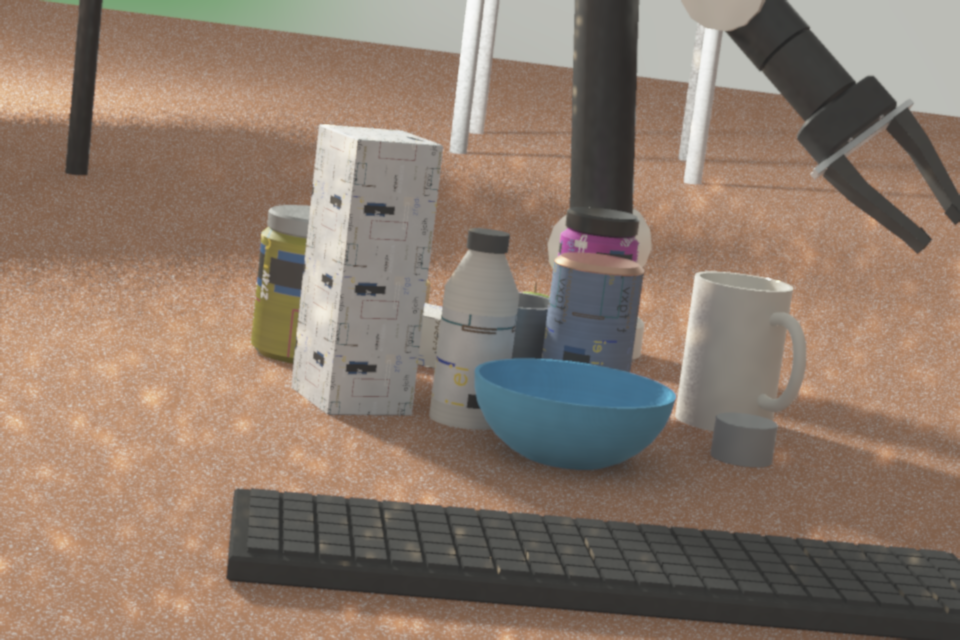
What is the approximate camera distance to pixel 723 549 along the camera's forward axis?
115.6 cm

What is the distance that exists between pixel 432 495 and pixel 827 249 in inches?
58.33

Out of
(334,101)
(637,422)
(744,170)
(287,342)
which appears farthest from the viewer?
(334,101)

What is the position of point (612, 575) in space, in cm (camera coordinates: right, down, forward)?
(7.1, 13.7, 108.2)

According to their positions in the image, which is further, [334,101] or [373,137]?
[334,101]

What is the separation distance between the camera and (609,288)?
1.45 m

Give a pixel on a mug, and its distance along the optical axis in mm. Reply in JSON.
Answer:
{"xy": [738, 349], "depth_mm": 1510}

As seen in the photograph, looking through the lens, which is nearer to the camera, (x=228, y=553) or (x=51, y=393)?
(x=228, y=553)

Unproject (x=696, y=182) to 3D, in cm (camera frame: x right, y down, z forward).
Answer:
(34.6, -22.0, 323.0)

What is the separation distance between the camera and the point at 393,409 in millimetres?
1448

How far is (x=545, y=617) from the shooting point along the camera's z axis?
3.457 feet

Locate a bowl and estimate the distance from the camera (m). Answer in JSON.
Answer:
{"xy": [571, 423], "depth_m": 1.317}

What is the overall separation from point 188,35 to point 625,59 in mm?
3775

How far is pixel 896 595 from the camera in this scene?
110.9cm

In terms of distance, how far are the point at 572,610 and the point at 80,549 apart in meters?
0.26

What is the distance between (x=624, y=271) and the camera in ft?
4.77

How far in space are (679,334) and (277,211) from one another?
0.49 metres

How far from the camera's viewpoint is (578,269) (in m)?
1.45

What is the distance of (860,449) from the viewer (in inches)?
60.02
